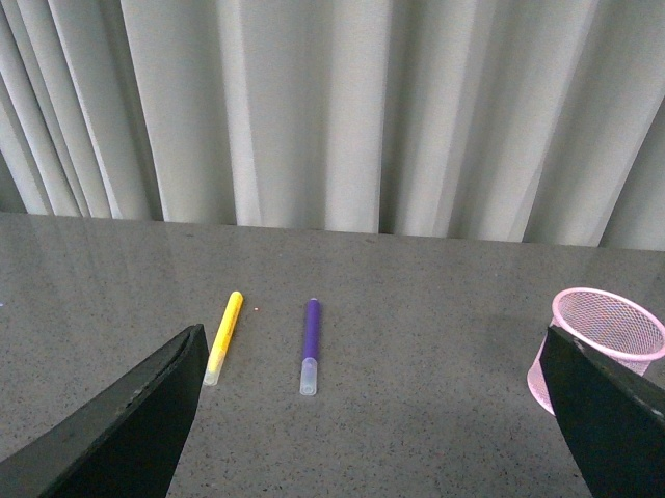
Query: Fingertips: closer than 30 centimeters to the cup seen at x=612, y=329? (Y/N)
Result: N
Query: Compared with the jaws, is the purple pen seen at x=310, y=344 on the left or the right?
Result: left
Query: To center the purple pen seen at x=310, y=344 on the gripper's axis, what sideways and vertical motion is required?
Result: left by 3.2 centimeters; down by 23.2 centimeters
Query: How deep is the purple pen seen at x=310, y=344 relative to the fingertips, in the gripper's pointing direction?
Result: approx. 25.5 centimeters
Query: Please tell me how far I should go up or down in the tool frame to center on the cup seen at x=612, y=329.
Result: down by 18.5 centimeters
